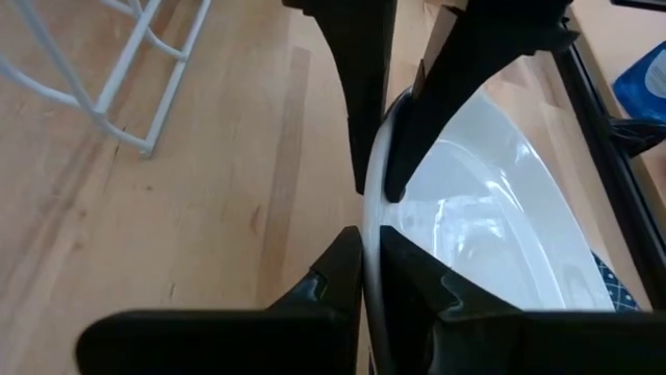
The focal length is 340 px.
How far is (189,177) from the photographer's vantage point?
0.621ft

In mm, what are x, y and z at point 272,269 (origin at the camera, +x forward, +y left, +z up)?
(182, 32, -44)

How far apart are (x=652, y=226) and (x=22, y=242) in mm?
450

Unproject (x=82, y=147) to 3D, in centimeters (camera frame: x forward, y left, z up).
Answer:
(17.6, 13.1, 2.1)

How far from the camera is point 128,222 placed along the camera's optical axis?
0.168 meters

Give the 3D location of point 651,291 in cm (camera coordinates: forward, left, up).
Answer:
(27.4, -26.2, -8.4)

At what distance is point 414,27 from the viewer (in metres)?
0.338

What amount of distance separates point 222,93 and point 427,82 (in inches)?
6.20

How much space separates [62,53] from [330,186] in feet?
0.574

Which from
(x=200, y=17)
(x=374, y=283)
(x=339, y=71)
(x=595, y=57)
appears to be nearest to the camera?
(x=374, y=283)

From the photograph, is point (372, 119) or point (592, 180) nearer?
point (372, 119)

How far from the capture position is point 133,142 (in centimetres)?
18.6

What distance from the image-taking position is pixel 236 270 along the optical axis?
0.176 m

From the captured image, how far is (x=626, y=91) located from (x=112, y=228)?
22.10 inches

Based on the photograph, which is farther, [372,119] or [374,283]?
[372,119]

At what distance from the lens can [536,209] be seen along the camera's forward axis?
0.221 meters

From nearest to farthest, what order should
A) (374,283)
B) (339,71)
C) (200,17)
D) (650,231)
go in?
(374,283), (339,71), (200,17), (650,231)

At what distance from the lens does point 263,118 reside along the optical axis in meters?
0.224

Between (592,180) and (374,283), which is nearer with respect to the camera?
(374,283)

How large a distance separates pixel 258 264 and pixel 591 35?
59.0 cm

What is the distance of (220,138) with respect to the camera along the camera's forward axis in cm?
20.7

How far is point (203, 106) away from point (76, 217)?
0.093m

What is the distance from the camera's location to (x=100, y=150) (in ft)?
0.586
